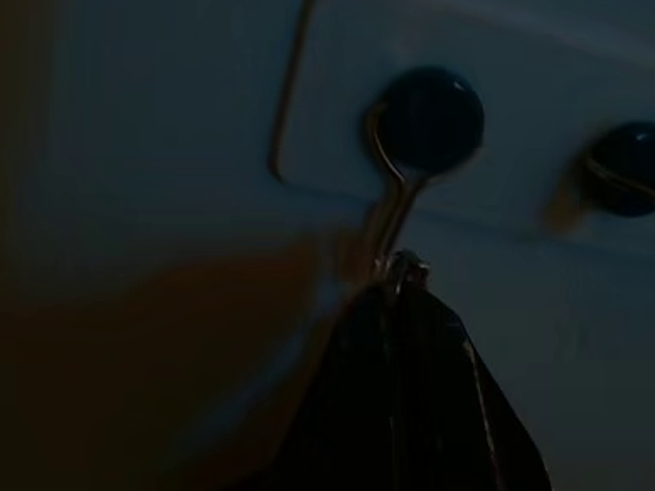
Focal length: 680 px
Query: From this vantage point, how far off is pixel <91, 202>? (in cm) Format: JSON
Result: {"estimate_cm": 12}
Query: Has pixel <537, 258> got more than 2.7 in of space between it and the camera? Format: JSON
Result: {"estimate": true}
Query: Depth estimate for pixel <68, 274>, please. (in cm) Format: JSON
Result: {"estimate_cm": 13}
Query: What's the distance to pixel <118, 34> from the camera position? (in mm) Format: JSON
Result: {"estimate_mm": 112}
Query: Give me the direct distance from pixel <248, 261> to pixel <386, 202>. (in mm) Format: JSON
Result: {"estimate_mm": 28}
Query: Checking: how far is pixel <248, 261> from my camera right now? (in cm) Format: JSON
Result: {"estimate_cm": 13}
